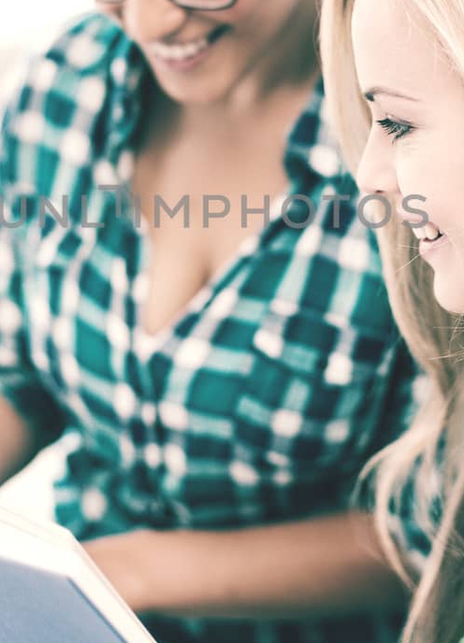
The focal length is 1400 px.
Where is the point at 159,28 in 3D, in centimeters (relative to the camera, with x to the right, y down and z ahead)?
(-7, -27, 125)

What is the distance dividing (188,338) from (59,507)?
284 millimetres

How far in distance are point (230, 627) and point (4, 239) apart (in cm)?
48

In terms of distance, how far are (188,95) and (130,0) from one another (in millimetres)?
130

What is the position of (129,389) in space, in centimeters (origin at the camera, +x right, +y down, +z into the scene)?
(-10, 7, 140)

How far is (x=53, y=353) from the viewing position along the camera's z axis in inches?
58.6

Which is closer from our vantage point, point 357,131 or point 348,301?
point 357,131

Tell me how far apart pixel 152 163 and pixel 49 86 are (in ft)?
0.49

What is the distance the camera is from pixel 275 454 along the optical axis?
137cm

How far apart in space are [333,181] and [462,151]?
448 mm

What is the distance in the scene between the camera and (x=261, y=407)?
52.9 inches

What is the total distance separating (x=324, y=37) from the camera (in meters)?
1.03

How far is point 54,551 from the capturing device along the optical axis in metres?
0.73

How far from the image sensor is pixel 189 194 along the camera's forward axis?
1441 millimetres

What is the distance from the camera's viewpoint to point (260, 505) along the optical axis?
143cm

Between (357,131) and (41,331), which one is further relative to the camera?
(41,331)

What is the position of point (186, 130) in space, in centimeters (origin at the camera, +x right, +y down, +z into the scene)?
(-5, -20, 146)

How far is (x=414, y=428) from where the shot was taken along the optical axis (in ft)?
4.04

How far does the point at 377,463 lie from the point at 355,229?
0.23 m

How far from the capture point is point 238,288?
1.36m

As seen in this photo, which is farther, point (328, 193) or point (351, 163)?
point (328, 193)
